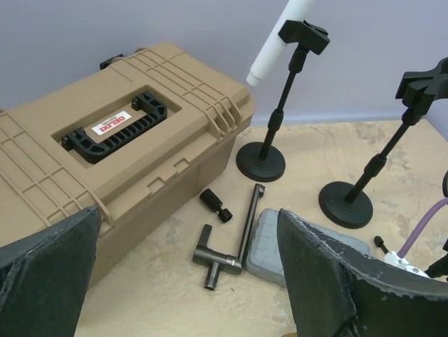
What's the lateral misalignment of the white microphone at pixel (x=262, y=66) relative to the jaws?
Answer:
10.2 centimeters right
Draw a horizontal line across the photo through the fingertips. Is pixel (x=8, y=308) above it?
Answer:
no
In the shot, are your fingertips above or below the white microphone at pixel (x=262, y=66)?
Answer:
below
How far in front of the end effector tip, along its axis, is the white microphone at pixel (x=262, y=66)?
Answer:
38.1 centimeters
